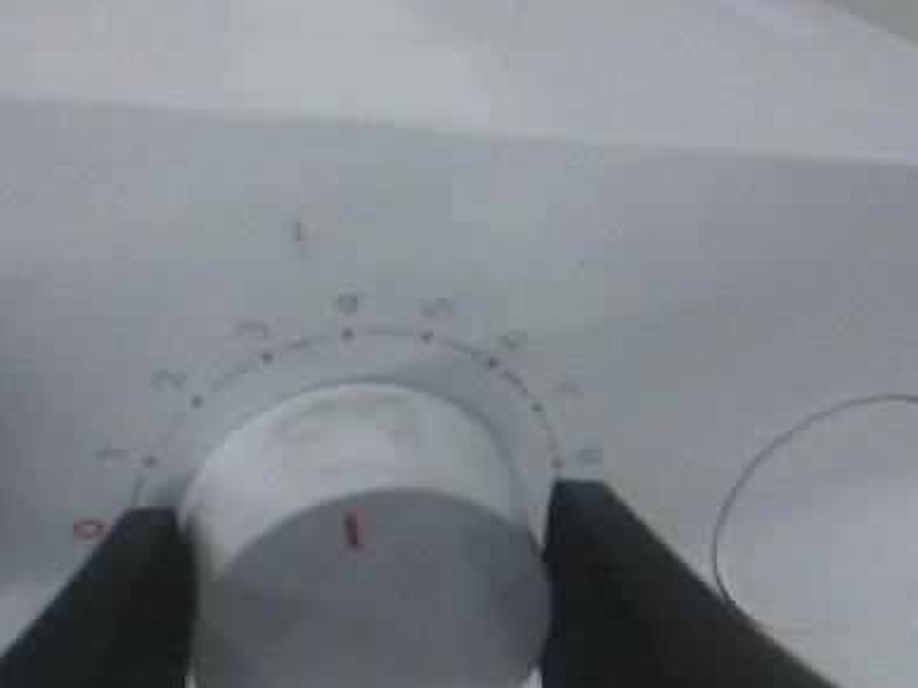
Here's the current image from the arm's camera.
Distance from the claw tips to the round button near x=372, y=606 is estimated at 9 millimetres.
